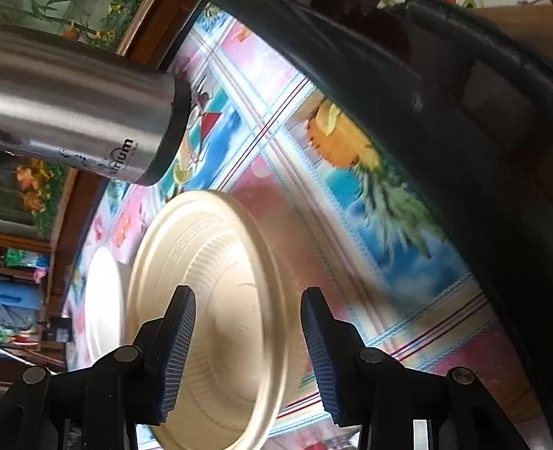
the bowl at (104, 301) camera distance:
0.29 meters
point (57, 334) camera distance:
0.54 meters
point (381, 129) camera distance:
0.14 meters
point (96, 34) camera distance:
0.79 meters
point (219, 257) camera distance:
0.20 meters
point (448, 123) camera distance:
0.12 meters
